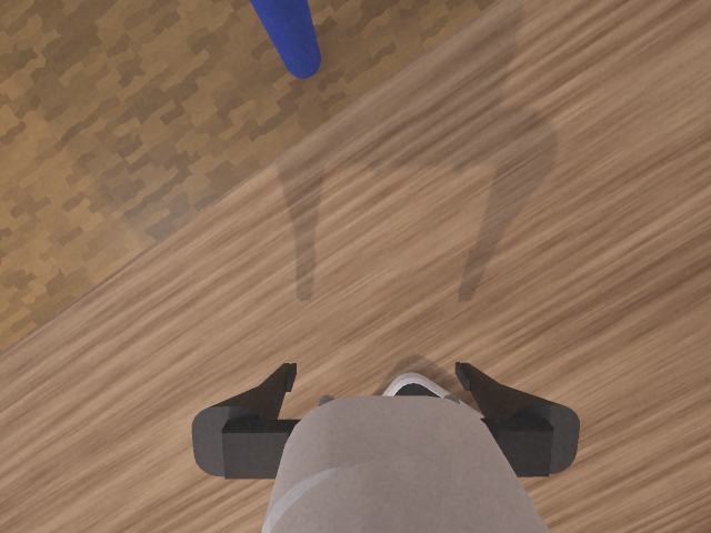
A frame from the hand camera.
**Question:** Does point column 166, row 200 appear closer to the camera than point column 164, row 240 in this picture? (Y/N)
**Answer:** N

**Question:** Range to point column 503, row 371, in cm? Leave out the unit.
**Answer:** 17.5

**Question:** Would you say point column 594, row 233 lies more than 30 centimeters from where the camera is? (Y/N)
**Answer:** N

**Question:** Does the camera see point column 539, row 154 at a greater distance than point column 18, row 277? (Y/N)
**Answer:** N

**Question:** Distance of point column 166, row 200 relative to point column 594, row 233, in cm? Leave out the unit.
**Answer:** 98.7

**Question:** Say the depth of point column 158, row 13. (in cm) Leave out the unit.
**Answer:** 83.6

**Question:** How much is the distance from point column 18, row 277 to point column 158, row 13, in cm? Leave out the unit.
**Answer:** 78.6

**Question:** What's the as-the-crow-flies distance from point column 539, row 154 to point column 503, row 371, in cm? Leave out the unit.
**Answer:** 10.3

